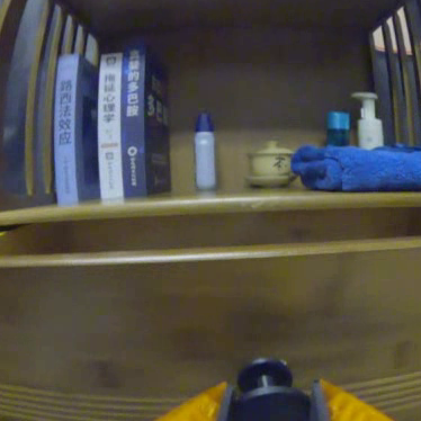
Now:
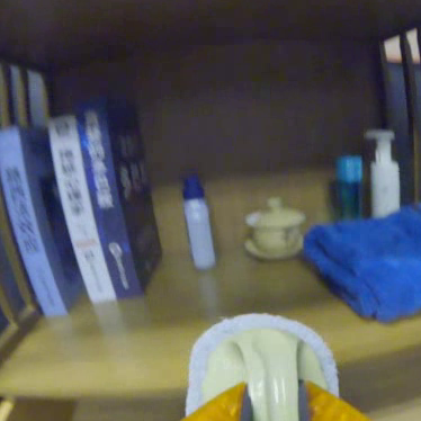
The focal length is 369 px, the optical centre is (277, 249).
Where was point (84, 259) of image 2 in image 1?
[105, 158]
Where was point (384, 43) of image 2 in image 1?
[372, 33]
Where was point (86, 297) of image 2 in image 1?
[97, 193]
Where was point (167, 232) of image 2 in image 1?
[177, 166]
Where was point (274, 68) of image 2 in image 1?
[281, 48]
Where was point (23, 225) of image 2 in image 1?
[62, 123]
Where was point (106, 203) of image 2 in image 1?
[133, 113]
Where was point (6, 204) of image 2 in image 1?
[54, 106]
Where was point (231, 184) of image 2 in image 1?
[237, 133]
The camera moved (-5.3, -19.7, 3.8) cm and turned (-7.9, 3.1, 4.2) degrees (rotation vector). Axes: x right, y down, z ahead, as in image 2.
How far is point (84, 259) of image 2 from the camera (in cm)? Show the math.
Same point in image 1: (105, 158)
Lens distortion: too large to triangulate
Depth by eye ≈ 38.7 cm
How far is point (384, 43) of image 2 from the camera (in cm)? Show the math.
Same point in image 1: (372, 33)
Lens distortion: too large to triangulate
Depth by eye ≈ 48.1 cm
